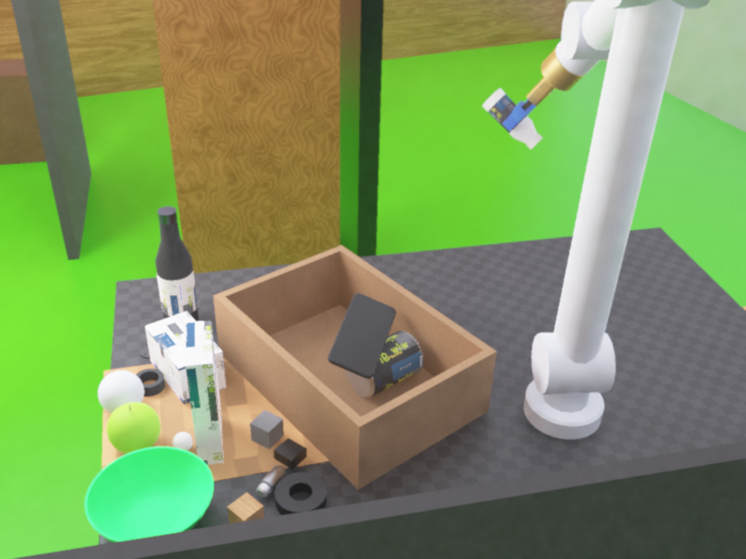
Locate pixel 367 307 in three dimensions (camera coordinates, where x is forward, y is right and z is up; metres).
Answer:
(1.313, -0.008, -0.046)

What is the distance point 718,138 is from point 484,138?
1.211m

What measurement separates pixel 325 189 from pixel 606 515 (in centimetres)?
187.5

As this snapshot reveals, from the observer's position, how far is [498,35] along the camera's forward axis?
17.376 feet

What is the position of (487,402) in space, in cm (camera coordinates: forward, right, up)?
(125.8, 17.7, -19.2)

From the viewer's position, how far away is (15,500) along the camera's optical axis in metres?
2.102

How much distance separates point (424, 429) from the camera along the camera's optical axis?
1.174m

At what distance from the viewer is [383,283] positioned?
1.358 meters

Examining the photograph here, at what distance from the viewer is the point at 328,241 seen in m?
2.644

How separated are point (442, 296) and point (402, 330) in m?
0.196

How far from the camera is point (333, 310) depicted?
1.481 metres

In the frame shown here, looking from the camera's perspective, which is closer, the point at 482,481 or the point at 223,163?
the point at 482,481

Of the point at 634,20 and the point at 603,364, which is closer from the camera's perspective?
the point at 634,20

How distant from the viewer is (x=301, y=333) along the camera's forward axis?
142.3 cm

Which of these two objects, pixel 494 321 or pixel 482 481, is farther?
pixel 494 321

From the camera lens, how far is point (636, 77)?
0.922 metres

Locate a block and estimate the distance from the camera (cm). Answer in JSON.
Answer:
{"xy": [290, 453], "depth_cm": 116.0}

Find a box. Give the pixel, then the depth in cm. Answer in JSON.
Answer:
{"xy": [204, 391], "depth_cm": 108.8}

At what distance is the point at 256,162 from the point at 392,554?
184.4 centimetres
